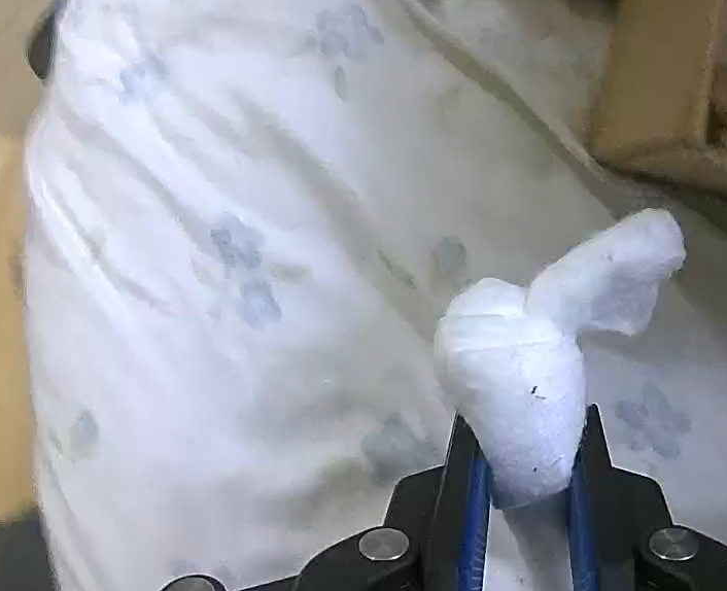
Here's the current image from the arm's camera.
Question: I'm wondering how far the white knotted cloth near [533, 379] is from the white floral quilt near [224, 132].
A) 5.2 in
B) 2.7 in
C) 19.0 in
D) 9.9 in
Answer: A) 5.2 in

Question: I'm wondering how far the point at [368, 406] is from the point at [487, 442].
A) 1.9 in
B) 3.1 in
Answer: B) 3.1 in

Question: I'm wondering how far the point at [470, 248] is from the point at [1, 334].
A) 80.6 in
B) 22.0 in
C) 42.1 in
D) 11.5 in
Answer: B) 22.0 in

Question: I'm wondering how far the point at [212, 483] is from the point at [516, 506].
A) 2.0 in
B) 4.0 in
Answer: B) 4.0 in

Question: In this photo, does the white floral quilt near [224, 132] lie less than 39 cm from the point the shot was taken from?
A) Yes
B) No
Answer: A) Yes

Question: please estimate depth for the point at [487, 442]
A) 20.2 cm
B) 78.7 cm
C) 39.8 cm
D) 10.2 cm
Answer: D) 10.2 cm

